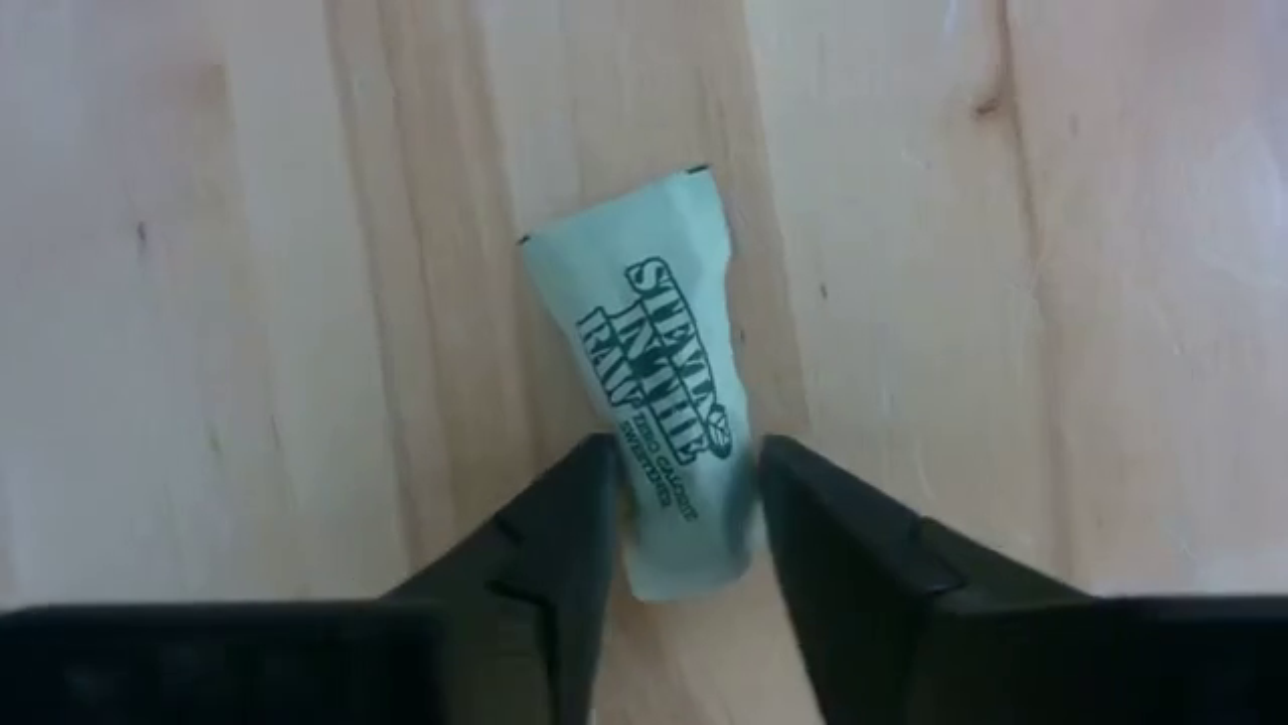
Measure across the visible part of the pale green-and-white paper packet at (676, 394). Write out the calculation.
Physical size ≈ 6.2 cm
Opposite edges: (612, 200), (738, 579)
Size in pixels = √((738 − 612)² + (579 − 200)²) = 399 px
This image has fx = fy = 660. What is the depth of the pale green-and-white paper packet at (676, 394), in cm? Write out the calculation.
Depth = focal length × physical size ÷ size in pixels = 660 × 6.2 ÷ 399 = 10.3 cm
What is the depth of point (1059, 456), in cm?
11.2
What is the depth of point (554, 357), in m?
0.11
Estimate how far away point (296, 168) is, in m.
0.11
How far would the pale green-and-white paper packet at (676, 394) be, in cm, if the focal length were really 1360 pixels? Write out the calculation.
Depth = focal length × physical size ÷ size in pixels = 1360 × 6.2 ÷ 399 = 21.1 cm
